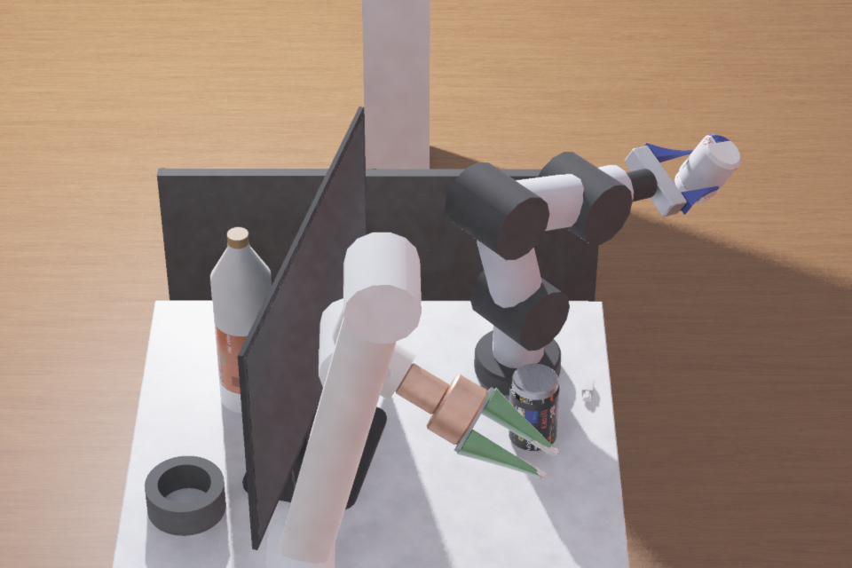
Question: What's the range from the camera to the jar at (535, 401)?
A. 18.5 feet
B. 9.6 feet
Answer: B.

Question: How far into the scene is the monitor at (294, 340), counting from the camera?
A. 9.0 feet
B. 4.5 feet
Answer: A.

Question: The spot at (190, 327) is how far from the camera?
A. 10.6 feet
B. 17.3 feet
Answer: A.

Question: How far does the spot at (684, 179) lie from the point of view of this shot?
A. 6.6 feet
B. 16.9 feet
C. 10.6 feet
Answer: C.

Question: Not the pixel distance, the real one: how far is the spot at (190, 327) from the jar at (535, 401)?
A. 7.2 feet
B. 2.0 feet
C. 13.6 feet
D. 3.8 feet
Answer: B.

